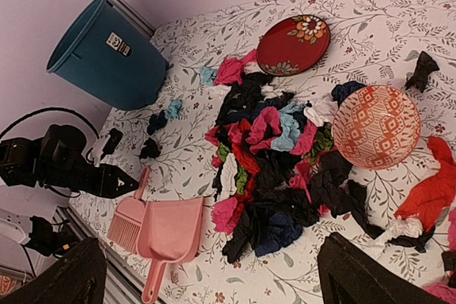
Question: A stop to keep the handle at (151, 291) from being shoved away by the gripper should go on which side of the handle, right or left, in the camera's view?
Answer: left

Question: If the photo is cropped starting at the lower edge, would the handle be removed before the pink dustpan?
Answer: yes

Question: Should a stitched panorama frame go on the left or right edge to reveal more space on the side of the gripper opposite the handle?
Answer: right

Question: Should someone who says the pink dustpan appears right of the gripper in the wrist camera view be corrected?
Answer: yes

